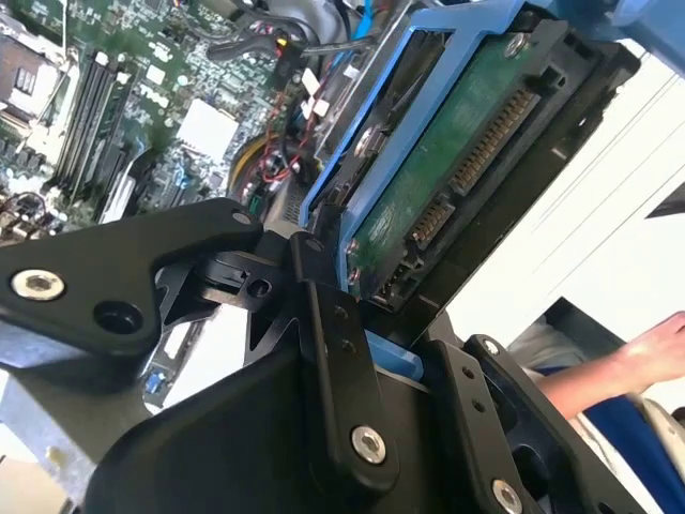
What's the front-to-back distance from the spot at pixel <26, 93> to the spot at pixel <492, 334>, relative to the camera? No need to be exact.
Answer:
182 millimeters
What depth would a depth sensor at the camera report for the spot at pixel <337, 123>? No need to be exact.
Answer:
306 millimeters
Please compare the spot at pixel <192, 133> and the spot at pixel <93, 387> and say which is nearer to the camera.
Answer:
the spot at pixel <93, 387>
